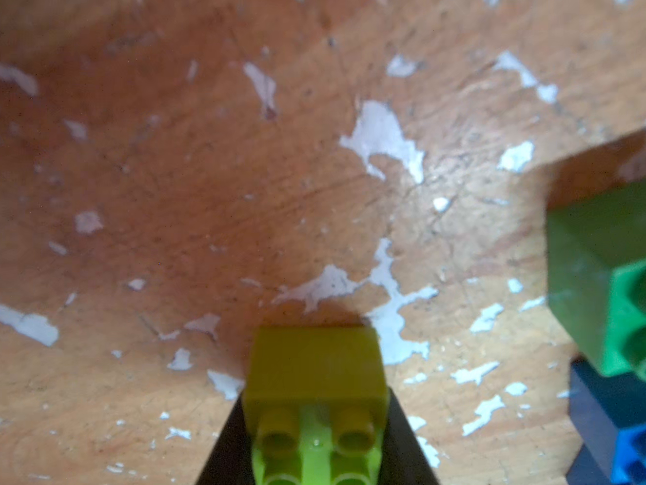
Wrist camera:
In end-effector coordinates, the vertical delta from the gripper's pointing axis to the lime brick at 315,373 is 2.5cm up.
The sideways correction needed to align the end effector with the lime brick at 315,373 is 0.1cm to the left.
